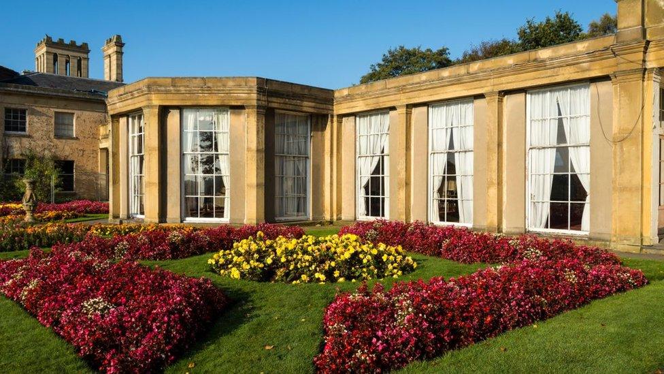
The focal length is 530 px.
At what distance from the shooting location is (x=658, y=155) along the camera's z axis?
1275cm

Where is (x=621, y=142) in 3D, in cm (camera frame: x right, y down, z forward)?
(689, -105, 1252)

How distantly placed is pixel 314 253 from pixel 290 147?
9869 mm

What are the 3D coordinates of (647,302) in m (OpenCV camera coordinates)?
(4.52, 1.66, 7.54)

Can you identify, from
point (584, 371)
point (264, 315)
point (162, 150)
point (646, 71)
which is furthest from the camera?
point (162, 150)

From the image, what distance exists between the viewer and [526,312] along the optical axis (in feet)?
22.5

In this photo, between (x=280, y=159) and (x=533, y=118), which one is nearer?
(x=533, y=118)

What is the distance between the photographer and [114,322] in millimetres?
5934

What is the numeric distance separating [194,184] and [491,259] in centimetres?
1079

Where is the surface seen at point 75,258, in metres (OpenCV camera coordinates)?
(-4.54, 1.26, 9.29)

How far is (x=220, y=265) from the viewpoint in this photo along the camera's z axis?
10000mm

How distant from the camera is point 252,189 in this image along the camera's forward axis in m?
17.5

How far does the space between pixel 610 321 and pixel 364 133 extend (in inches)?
521

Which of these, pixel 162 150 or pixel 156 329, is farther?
pixel 162 150

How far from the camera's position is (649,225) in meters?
12.3

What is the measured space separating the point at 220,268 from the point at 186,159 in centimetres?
888

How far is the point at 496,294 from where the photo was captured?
6.88 metres

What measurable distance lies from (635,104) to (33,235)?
1527 centimetres

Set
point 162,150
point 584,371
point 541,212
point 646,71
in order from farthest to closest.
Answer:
point 162,150 → point 541,212 → point 646,71 → point 584,371

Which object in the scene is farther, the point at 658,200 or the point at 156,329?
the point at 658,200

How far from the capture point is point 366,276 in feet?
30.1

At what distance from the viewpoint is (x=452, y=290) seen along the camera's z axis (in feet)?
22.7

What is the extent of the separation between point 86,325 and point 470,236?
8297mm
